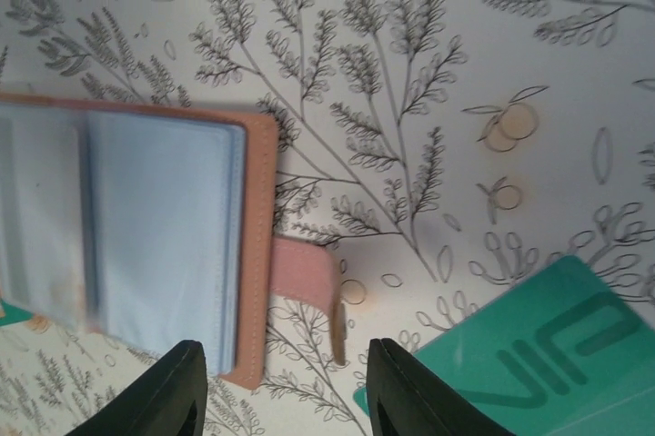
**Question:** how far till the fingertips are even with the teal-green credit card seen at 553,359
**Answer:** 1.5 centimeters

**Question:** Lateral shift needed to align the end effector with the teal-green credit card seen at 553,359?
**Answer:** Right by 7.6 centimeters

